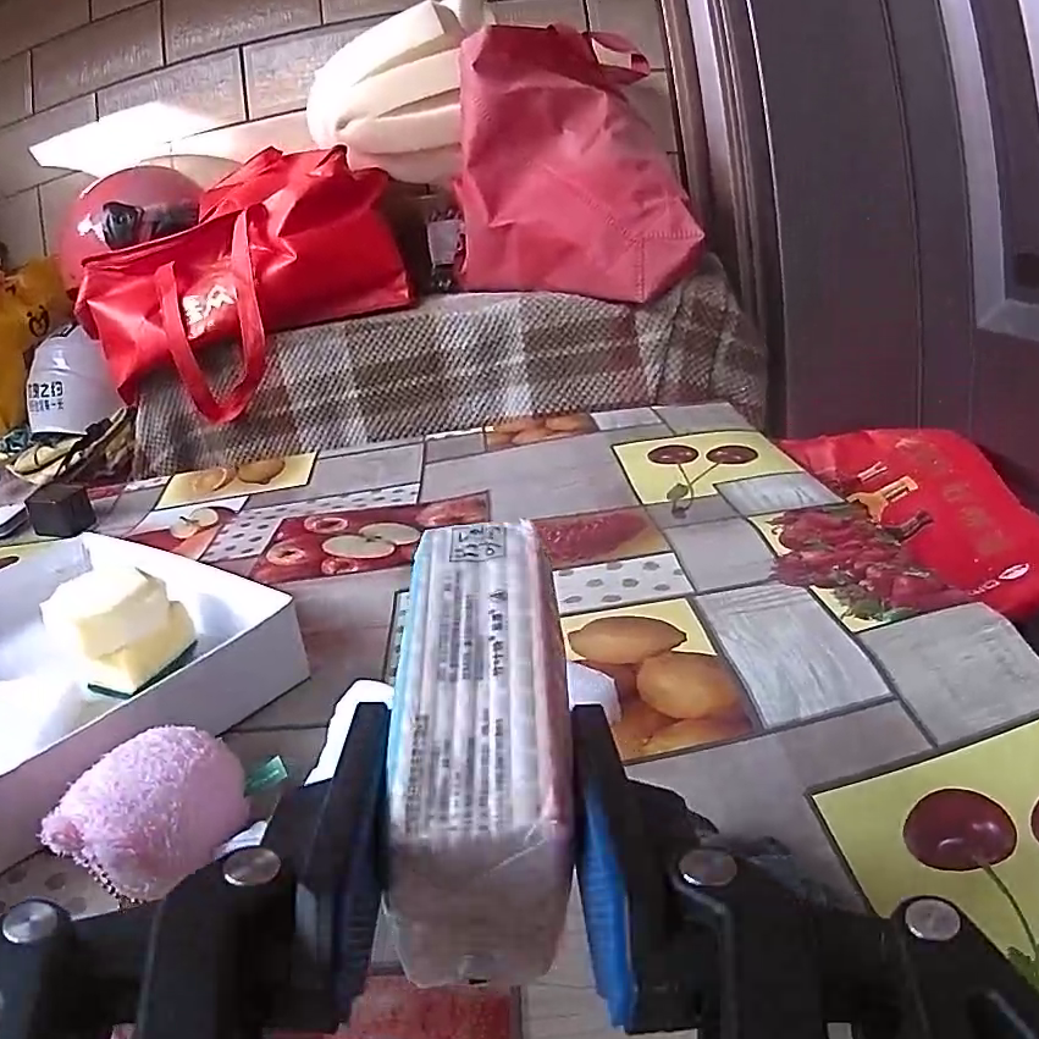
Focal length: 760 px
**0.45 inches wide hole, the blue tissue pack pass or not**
no

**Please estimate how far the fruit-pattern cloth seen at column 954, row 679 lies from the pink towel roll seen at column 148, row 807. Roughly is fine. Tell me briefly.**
Best guess: 12 inches.

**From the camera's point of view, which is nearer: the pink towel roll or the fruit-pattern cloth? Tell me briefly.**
The pink towel roll.

